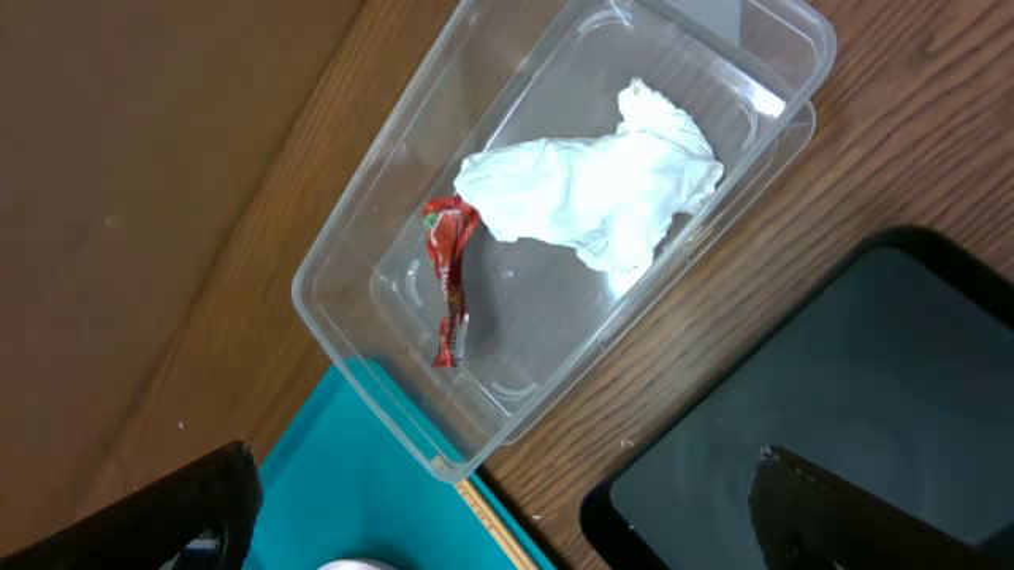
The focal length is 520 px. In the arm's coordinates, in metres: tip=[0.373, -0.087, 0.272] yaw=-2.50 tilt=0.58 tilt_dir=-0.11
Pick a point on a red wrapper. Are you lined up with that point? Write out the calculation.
Red wrapper: pixel (452, 219)
Where the gripper would land: (682, 318)
Error right in the image ≈ -0.167 m
Error up in the image ≈ 0.069 m
Image right, in the arm's axes = (cos(yaw), sin(yaw)) = (cos(-2.50), sin(-2.50)) = (-0.801, -0.598)
Image up, in the arm's axes = (-sin(yaw), cos(yaw)) = (0.598, -0.801)
Move = error right × image right + error up × image up = -0.167 × (-0.801, -0.598) + 0.069 × (0.598, -0.801) = (0.175, 0.045) m
Target = tip + move = (0.373, -0.087) + (0.175, 0.045) = (0.548, -0.042) m
Distance to move = √(0.175² + 0.045²) = 0.181 m
Lined up (within 0.02 m)? 0.181 ≥ 0.02, so no
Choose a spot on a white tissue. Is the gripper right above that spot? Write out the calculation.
White tissue: pixel (587, 195)
Where the gripper would land: (682, 318)
Error right in the image ≈ -0.057 m
Error up in the image ≈ 0.081 m
Image right, in the arm's axes = (cos(yaw), sin(yaw)) = (cos(-2.50), sin(-2.50)) = (-0.801, -0.598)
Image up, in the arm's axes = (-sin(yaw), cos(yaw)) = (0.598, -0.801)
Move = error right × image right + error up × image up = -0.057 × (-0.801, -0.598) + 0.081 × (0.598, -0.801) = (0.094, -0.031) m
Target = tip + move = (0.373, -0.087) + (0.094, -0.031) = (0.467, -0.118) m
Distance to move = √(0.094² + (-0.031)²) = 0.099 m
Lined up (within 0.02 m)? 0.099 ≥ 0.02, so no
